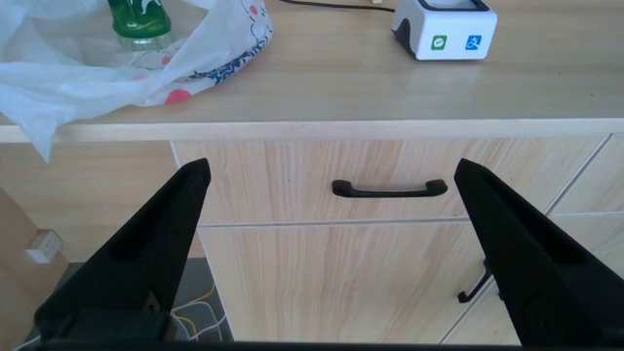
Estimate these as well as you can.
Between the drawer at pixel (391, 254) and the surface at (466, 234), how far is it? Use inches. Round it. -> 4 inches
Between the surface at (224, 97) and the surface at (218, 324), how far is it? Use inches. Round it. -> 39 inches
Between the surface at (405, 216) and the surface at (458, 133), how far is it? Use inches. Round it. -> 5 inches
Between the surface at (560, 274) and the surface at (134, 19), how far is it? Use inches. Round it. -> 18 inches
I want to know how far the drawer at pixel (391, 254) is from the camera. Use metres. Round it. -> 0.47 metres
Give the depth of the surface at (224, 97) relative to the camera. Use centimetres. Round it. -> 33 centimetres
